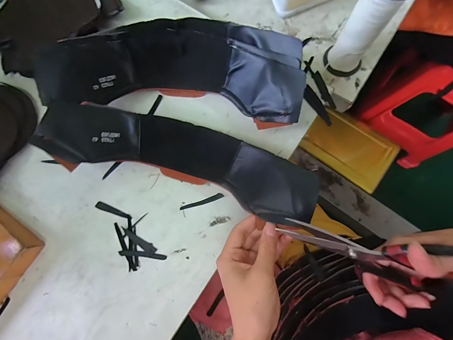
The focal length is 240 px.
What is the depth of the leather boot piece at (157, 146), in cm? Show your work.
Edge pixels: (43, 117), (318, 198)
Actual span ≈ 36.4 cm
Apparent span = √((318 - 43)² + (198 - 117)²) = 287 px
Depth = focal length · actual span / apparent span = 240 · 36.4 / 287 = 30.4 cm
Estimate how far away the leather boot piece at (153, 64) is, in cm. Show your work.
Edge pixels: (37, 55), (305, 74)
Actual span ≈ 36.6 cm
Apparent span = √((305 - 37)² + (74 - 55)²) = 269 px
Depth = focal length · actual span / apparent span = 240 · 36.6 / 269 = 32.7 cm
